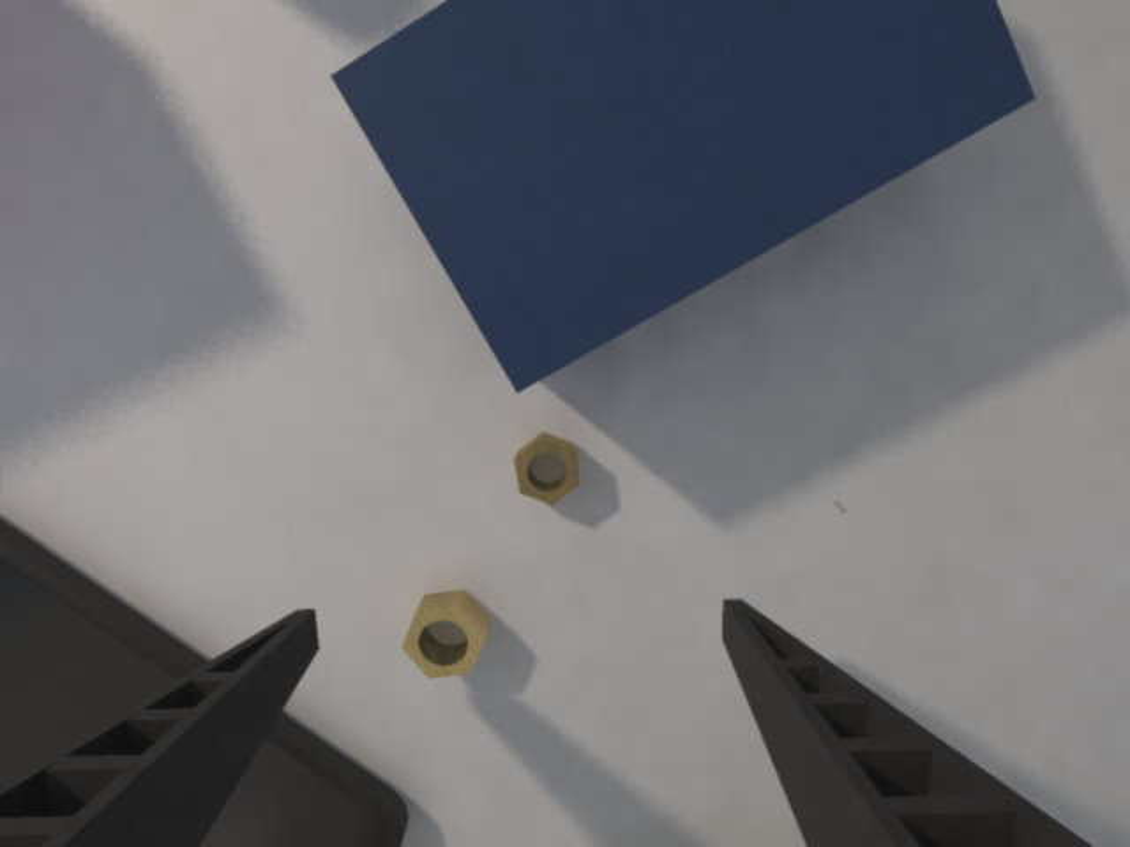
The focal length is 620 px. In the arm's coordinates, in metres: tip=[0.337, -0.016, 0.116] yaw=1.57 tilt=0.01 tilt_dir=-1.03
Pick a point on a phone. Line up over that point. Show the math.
Phone: at (124, 659)
Going straight down, the gripper lands at: (527, 575)
Gap right in the image ~ -0.088 m
Gap up in the image ~ -0.014 m
Image right, in the arm's axes = (cos(yaw), sin(yaw)) = (cos(1.57), sin(1.57)) = (0.001, 1.000)
Image up, in the arm's axes = (-sin(yaw), cos(yaw)) = (-1.000, 0.001)
Move = gap right * image right + gap up * image up = -0.088 * (0.001, 1.000) + (-0.014) * (-1.000, 0.001) = (0.014, -0.088) m
Target = tip + move = (0.337, -0.016) + (0.014, -0.088) = (0.351, -0.104) m
Distance to move = sqrt(0.014**2 + (-0.088)**2) = 0.089 m
Lined up to begin with (within 0.02 m)? 0.089 >= 0.02, so no
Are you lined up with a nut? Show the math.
Nut: at (546, 487)
Going straight down, the gripper lands at: (527, 575)
Gap right in the image ~ 0.006 m
Gap up in the image ~ 0.022 m
Image right, in the arm's axes = (cos(yaw), sin(yaw)) = (cos(1.57), sin(1.57)) = (0.001, 1.000)
Image up, in the arm's axes = (-sin(yaw), cos(yaw)) = (-1.000, 0.001)
Move = gap right * image right + gap up * image up = 0.006 * (0.001, 1.000) + 0.022 * (-1.000, 0.001) = (-0.022, 0.006) m
Target = tip + move = (0.337, -0.016) + (-0.022, 0.006) = (0.315, -0.010) m
Distance to move = sqrt((-0.022)**2 + 0.006**2) = 0.023 m
Lined up (within 0.02 m)? 0.023 >= 0.02, so no
